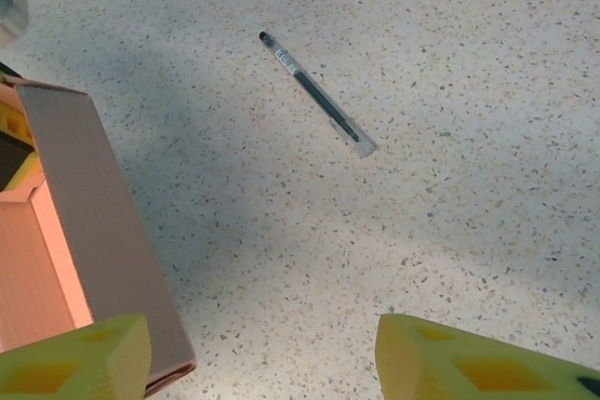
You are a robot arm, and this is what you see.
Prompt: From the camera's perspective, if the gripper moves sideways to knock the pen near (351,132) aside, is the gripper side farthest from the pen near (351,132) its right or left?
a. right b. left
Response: b

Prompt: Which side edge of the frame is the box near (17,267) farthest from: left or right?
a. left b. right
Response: b

